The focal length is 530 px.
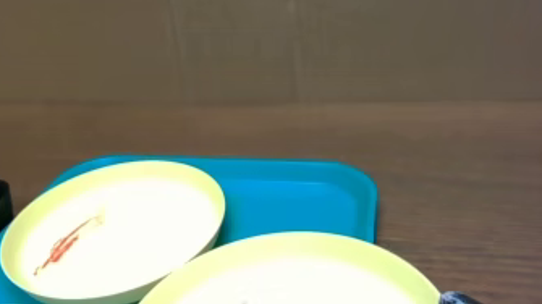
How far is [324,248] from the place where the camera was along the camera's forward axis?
1.161 feet

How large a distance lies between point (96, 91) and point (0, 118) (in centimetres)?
14.8

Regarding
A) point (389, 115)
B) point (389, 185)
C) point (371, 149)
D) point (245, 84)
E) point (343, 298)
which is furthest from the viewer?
point (245, 84)

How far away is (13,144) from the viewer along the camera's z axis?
621mm

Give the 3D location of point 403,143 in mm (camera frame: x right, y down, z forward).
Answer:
(123, -9, 530)

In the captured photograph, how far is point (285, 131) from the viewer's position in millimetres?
577

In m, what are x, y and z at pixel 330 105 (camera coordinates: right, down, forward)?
(0.066, -0.054, 0.626)

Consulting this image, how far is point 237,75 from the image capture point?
0.655 m

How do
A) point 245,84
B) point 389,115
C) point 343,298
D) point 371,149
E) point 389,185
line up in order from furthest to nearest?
point 245,84
point 389,115
point 371,149
point 389,185
point 343,298

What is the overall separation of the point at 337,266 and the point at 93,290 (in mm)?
171

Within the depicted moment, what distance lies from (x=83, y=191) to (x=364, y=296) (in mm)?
273

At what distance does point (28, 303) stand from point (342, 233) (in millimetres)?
237

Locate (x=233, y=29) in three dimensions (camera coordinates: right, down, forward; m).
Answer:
(-0.046, -0.147, 0.629)

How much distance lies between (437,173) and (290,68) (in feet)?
0.746

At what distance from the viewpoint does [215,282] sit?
0.349 metres

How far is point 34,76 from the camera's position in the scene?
0.737m

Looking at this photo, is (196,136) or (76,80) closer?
(196,136)

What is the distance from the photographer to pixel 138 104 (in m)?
0.701

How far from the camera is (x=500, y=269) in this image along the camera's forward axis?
0.369 meters

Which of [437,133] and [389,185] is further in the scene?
[437,133]

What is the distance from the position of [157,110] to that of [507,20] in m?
0.400

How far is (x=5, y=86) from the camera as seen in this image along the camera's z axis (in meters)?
0.760

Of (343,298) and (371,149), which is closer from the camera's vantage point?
(343,298)
